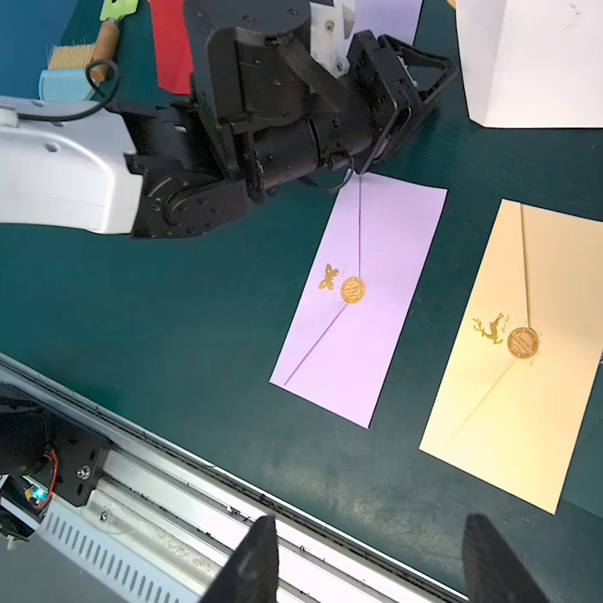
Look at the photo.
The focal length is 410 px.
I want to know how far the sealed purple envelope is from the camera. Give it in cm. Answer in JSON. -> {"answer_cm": 39.5}
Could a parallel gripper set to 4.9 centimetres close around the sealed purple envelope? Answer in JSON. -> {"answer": false}
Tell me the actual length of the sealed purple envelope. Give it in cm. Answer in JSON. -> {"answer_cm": 22.1}
